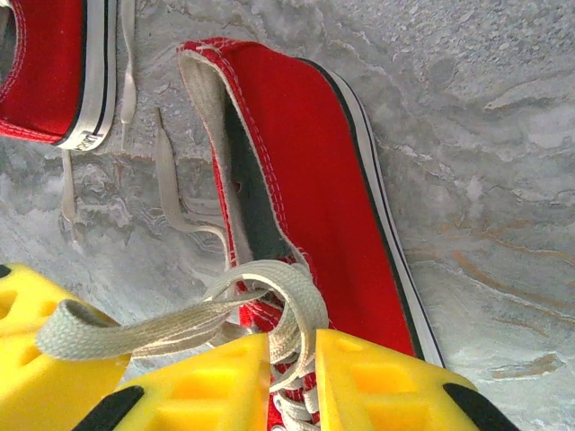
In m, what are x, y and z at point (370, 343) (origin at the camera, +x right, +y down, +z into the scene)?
(0.019, 0.030, 0.081)

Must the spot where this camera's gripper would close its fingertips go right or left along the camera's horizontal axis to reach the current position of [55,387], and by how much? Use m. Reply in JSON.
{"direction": "left", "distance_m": 0.052}

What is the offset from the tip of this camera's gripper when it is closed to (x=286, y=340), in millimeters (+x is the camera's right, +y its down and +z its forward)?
(-2, 3, 14)

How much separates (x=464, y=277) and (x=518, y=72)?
0.08 metres

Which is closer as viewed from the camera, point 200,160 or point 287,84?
point 287,84

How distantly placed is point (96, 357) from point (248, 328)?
56 mm

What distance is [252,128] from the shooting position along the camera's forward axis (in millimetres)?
132

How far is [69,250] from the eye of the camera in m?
0.30

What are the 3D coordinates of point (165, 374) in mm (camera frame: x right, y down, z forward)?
(-25, 32, 70)

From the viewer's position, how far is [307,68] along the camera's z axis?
5.69 inches

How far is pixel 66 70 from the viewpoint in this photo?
239mm

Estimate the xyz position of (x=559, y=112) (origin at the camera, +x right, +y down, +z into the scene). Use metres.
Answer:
(0.100, -0.038, 0.128)

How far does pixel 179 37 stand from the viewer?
23.2cm

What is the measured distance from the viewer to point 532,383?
5.20 inches

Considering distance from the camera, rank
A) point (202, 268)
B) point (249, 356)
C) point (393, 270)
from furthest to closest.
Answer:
point (202, 268), point (393, 270), point (249, 356)

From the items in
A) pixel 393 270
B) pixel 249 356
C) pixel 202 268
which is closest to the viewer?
pixel 249 356

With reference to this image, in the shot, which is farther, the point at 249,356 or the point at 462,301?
the point at 462,301

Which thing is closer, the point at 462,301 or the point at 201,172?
the point at 462,301

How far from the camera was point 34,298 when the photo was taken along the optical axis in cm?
8.9

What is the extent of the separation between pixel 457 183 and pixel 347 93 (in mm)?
60

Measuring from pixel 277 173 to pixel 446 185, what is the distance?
72 mm

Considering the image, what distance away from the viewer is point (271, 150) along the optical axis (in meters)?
0.14

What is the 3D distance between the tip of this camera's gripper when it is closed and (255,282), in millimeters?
26

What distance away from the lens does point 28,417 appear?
7.2cm

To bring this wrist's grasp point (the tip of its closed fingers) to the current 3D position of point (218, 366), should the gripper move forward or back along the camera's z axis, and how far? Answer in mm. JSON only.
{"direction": "back", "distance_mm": 21}

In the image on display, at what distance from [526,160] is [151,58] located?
238mm

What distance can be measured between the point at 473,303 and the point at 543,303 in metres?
0.02
